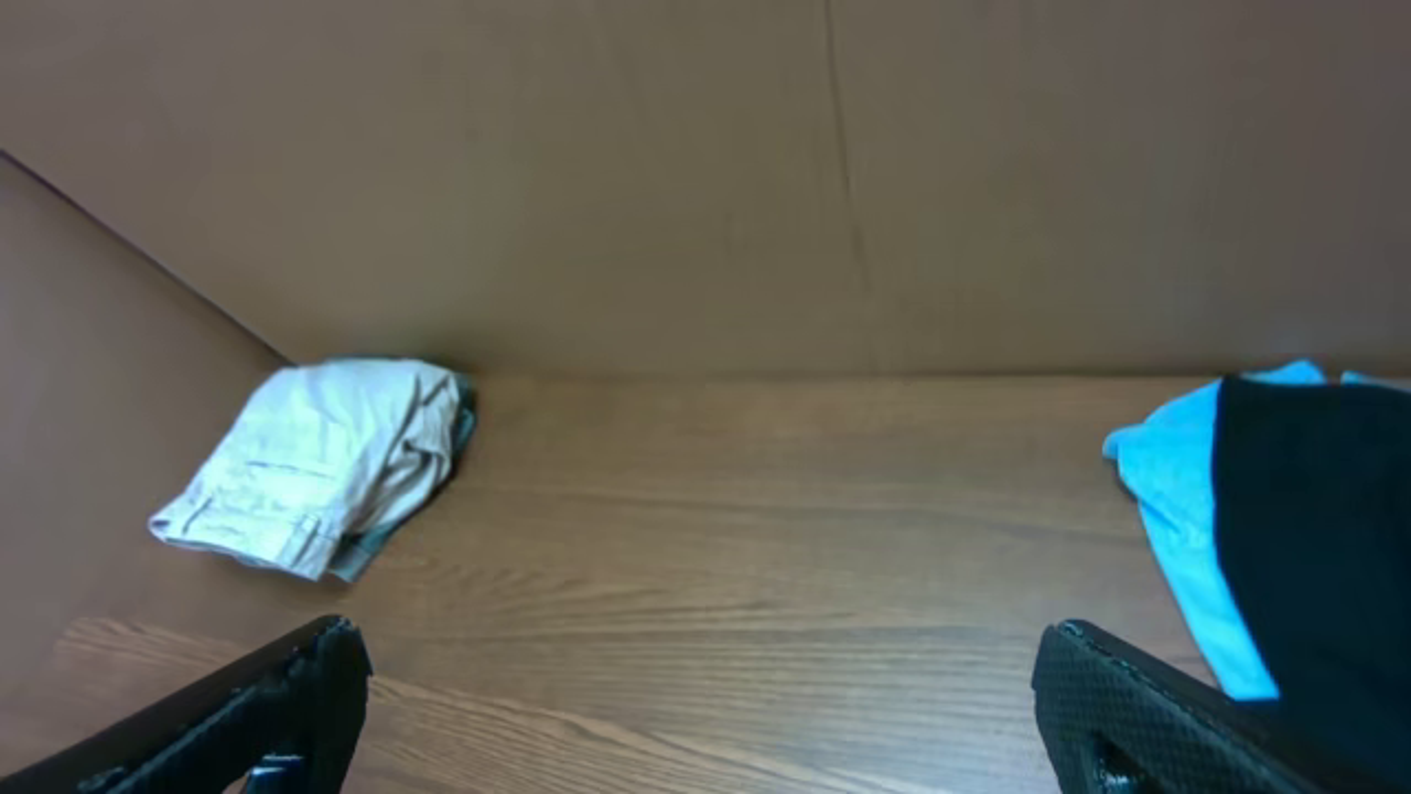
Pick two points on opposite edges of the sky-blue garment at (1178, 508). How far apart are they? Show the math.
True size ≈ 20.8 cm
Edge pixels: (1159, 408), (1208, 662)
Size in the image = √((1208 - 1159)² + (662 - 408)²) = 259 px
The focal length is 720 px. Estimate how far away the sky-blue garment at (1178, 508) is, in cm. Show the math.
Distance from the camera = focal length · true size / size in the image = 720 · 20.8 / 259 = 57.8 cm
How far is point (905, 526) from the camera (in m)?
0.623
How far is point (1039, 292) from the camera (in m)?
0.596
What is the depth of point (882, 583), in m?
0.595
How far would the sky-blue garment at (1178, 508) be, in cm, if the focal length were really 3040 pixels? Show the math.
Distance from the camera = focal length · true size / size in the image = 3040 · 20.8 / 259 = 244.1 cm
